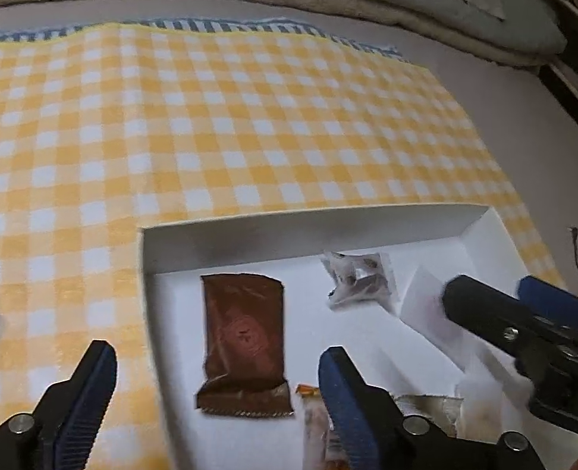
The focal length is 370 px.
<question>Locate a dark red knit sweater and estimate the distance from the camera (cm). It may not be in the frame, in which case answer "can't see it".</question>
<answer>can't see it</answer>
<question>Tell me how far into the scene the white box at column 478, row 226 sits, measured from the camera. It may not be in the frame, in which case answer "can't see it".</question>
<answer>29.8 centimetres.</answer>
